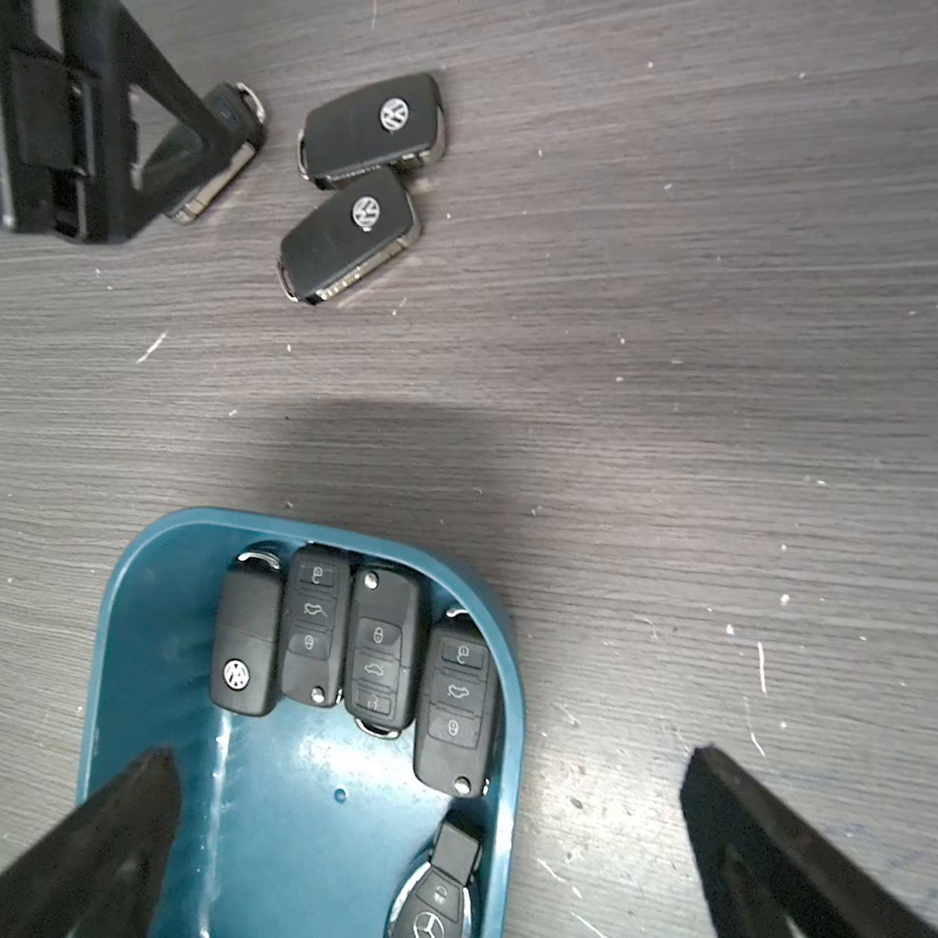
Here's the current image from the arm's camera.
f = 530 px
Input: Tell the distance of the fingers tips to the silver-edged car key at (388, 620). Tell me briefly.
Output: Roughly 12.1 centimeters.
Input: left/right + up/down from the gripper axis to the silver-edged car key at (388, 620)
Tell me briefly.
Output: Shift 2.6 centimeters left and 5.7 centimeters down.
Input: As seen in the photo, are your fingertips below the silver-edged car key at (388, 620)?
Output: Yes.
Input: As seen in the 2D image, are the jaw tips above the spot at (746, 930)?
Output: Yes.
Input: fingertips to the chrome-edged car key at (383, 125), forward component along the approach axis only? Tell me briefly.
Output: Close to 20.1 centimeters.
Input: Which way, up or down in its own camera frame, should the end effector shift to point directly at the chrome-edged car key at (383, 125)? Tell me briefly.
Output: Camera frame says up.
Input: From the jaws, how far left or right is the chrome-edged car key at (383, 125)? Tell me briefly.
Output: 3.0 centimeters left, approximately.
